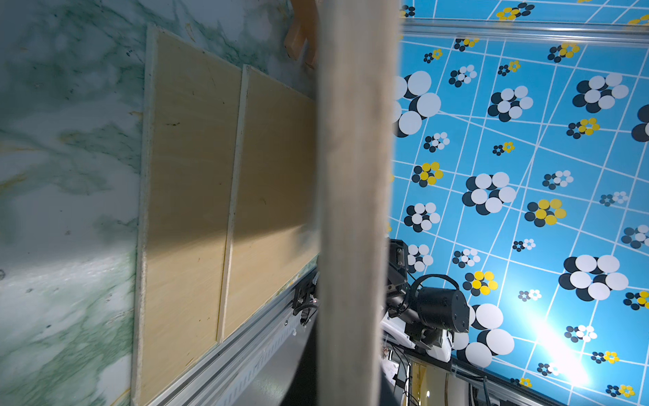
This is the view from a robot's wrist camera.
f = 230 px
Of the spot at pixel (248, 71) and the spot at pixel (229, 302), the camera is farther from the spot at pixel (229, 302).
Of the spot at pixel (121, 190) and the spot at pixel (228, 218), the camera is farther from the spot at pixel (228, 218).
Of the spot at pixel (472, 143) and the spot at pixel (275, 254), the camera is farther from the spot at pixel (472, 143).
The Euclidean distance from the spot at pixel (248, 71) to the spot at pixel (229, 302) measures 259mm.
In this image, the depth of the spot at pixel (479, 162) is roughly 728mm.
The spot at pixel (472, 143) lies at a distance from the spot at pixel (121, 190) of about 864mm.
